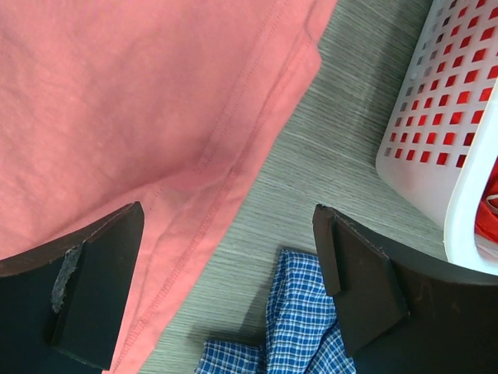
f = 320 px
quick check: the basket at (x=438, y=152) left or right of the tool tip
Hmm, right.
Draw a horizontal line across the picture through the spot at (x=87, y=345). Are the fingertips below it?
No.
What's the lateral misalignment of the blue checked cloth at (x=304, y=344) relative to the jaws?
Estimate: 51 millimetres right.
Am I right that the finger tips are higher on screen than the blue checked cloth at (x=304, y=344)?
Yes.
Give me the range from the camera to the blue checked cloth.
223 millimetres or so.
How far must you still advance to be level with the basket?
About 35 millimetres along the axis.
